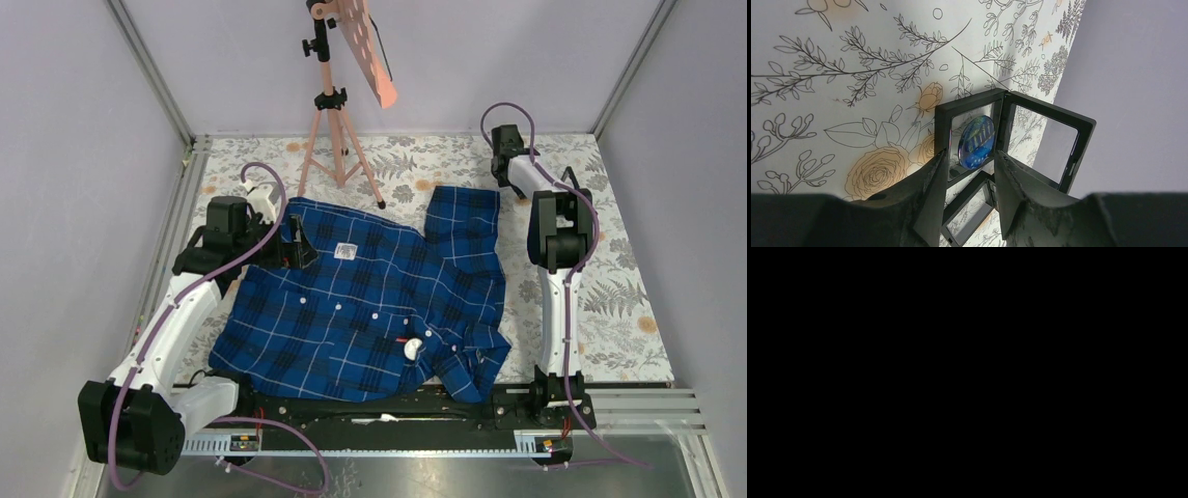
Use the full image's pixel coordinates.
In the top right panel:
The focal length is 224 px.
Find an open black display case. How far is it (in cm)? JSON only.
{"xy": [1019, 134], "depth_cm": 26.2}
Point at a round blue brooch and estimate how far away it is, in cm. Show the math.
Location: (978, 141)
Edge pixels: (966, 169), (985, 116)
Span in the image = sqrt((985 - 966)^2 + (169 - 116)^2) = 56 px
Real span ≈ 4.4 cm
Depth = focal length * real span / span in the image = 224 * 4.4 / 56 = 17.6 cm
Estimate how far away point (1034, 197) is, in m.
0.070
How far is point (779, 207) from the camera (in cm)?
3.3
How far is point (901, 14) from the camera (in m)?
0.106
